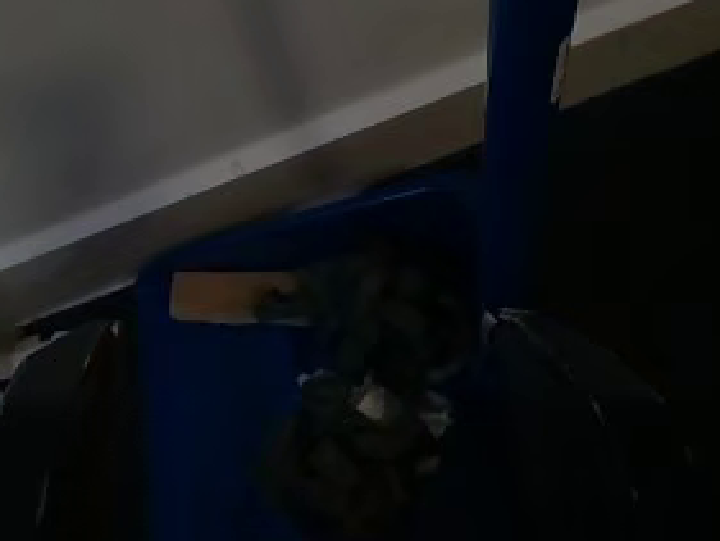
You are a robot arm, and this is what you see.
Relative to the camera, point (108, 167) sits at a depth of 57 centimetres.
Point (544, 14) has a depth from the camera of 21 centimetres.
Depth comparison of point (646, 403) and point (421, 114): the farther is point (421, 114).
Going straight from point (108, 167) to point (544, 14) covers 41 centimetres.
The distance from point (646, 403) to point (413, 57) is 51 centimetres.
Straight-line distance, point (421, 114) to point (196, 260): 17 centimetres.
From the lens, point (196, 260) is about 65 centimetres away.
